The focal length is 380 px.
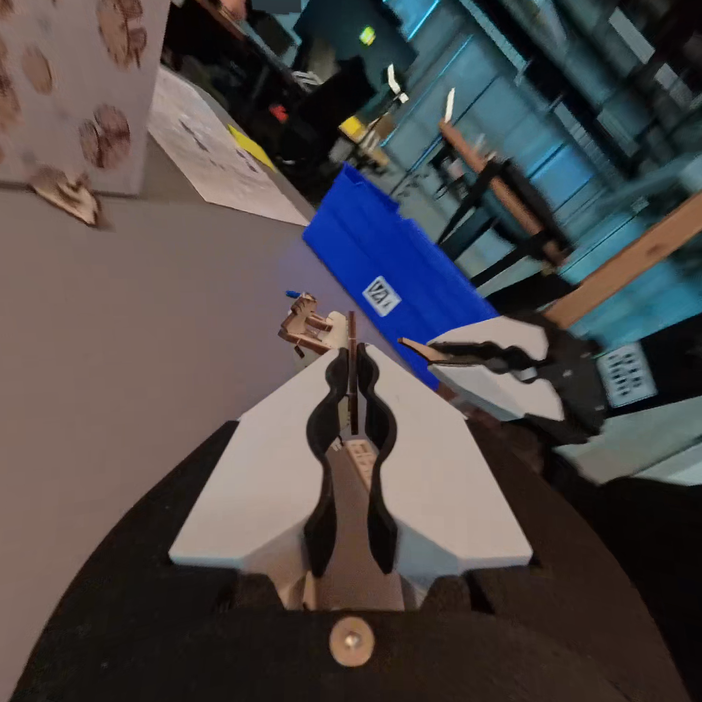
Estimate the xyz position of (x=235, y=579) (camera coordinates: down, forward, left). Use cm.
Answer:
(3.8, 5.9, 1.9)

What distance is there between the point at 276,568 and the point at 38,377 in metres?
0.143

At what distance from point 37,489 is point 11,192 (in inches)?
6.65

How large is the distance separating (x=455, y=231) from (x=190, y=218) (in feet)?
5.019

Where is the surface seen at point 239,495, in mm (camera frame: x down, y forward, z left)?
(29, 73, 22)

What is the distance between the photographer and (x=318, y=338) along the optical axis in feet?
0.485

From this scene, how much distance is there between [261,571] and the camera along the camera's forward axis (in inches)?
2.41

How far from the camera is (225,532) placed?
6.6cm

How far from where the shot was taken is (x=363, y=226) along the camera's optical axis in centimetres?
46.1

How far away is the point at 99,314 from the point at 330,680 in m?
0.203

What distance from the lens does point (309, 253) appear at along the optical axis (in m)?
0.493

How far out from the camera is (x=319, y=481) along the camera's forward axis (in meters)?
0.076

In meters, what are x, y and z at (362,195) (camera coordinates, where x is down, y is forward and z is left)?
(-0.176, 0.452, -0.013)

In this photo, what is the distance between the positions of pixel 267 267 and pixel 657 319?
18.793ft

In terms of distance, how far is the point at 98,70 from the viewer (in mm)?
223

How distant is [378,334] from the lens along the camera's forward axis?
1.537 ft

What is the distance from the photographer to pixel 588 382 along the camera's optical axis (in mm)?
261

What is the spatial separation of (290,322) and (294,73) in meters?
3.655
